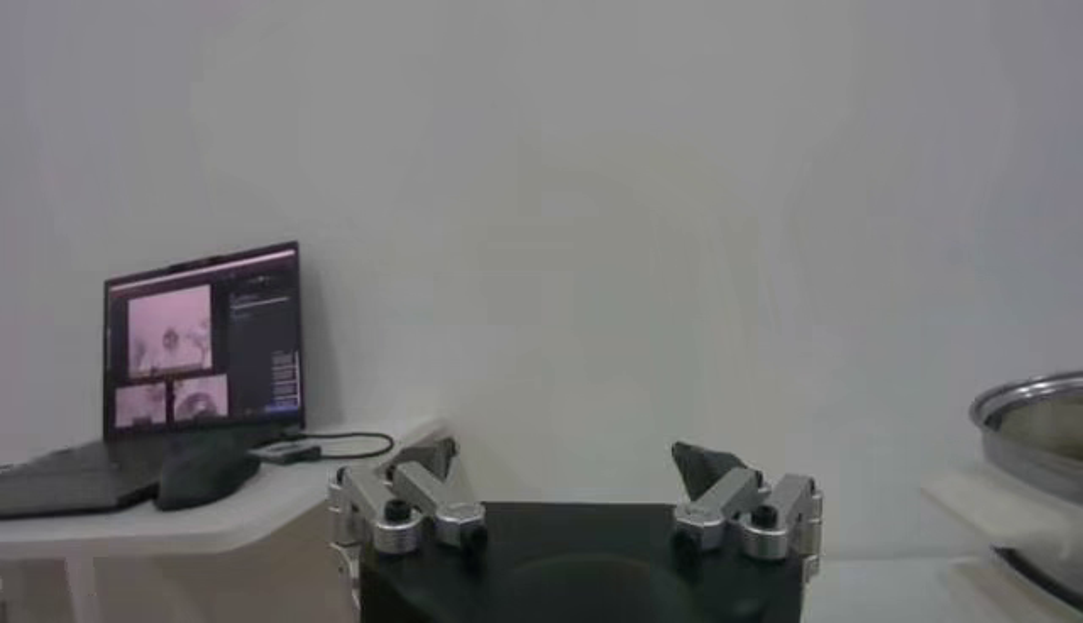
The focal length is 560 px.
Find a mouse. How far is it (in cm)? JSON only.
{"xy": [208, 469], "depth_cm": 47.1}
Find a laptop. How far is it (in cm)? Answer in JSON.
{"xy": [200, 352], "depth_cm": 75.4}
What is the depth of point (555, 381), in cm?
67.1
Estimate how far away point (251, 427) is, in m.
0.722
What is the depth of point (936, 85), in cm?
58.0
